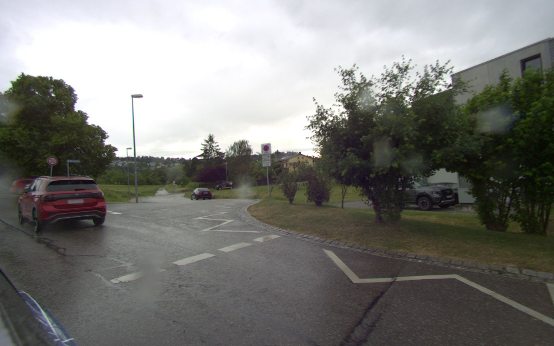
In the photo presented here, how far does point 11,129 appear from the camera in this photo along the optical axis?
70.8 ft

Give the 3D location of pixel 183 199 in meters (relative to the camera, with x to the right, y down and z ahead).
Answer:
(-14.85, 4.41, 47.97)

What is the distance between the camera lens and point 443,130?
20.1 feet

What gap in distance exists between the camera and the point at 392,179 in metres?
7.44

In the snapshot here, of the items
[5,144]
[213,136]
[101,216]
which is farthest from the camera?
[213,136]

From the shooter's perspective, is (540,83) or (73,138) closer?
(540,83)

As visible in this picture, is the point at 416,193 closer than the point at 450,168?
Yes

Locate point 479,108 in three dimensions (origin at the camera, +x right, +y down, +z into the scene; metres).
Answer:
(5.16, -1.53, 7.18)

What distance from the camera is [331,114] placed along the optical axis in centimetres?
668

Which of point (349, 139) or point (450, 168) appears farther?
point (450, 168)

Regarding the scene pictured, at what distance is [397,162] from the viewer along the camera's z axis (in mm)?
5523

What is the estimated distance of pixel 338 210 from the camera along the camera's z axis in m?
10.5

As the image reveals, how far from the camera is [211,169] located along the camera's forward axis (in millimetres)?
68872

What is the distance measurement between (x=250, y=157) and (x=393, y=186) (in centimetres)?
6583

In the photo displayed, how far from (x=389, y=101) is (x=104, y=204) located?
784 centimetres

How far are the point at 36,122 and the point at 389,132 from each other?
103 ft

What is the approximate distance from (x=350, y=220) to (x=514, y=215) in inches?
153

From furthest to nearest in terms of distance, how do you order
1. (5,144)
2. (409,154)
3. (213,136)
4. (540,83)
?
(213,136) → (5,144) → (540,83) → (409,154)

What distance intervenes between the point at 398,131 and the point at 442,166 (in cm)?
129

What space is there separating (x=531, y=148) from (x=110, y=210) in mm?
10447

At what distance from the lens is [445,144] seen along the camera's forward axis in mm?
6519

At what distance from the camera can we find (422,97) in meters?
6.89

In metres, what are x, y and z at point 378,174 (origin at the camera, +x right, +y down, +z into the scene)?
(2.62, 0.07, 7.12)
